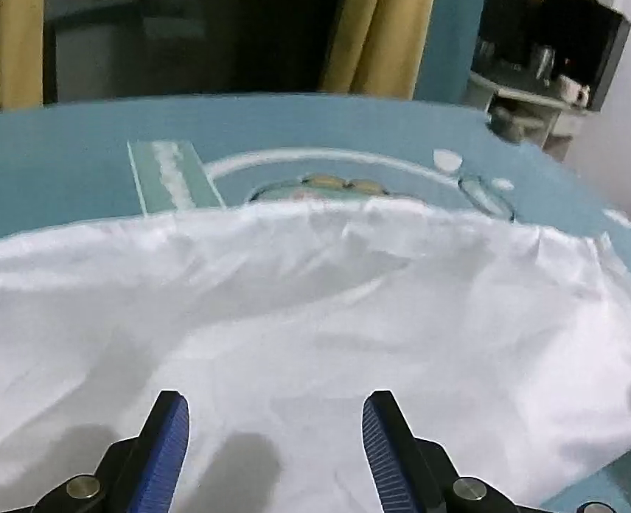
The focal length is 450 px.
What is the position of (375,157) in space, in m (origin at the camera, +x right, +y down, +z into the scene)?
(0.063, -0.103, 0.464)

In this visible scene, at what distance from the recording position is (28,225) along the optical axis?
271 millimetres

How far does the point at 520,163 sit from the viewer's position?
0.566 meters

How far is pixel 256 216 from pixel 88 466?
210mm

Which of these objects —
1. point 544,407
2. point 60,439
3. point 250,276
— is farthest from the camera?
point 250,276

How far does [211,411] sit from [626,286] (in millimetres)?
375

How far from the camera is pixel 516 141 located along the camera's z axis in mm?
629

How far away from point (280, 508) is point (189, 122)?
1.291 ft

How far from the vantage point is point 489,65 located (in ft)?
4.359

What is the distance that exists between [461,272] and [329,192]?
0.440 feet

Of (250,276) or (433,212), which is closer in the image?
(250,276)

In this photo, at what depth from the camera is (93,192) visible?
0.317 meters

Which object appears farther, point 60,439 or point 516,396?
point 516,396

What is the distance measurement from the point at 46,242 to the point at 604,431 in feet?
1.137

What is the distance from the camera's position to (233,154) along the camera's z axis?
1.339 feet

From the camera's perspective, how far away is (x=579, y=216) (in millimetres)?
484

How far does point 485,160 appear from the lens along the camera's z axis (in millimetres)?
539

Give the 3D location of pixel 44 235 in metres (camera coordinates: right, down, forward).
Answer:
(-0.170, -0.016, 0.251)

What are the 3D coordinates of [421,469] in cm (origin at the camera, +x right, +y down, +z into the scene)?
(2.1, 4.1, 7.9)

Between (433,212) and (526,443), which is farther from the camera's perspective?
(433,212)

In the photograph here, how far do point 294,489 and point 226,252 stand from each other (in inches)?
6.41

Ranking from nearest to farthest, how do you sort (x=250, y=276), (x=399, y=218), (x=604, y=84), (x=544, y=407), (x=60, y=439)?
(x=60, y=439)
(x=544, y=407)
(x=250, y=276)
(x=399, y=218)
(x=604, y=84)

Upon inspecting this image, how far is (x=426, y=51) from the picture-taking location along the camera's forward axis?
39.28 inches
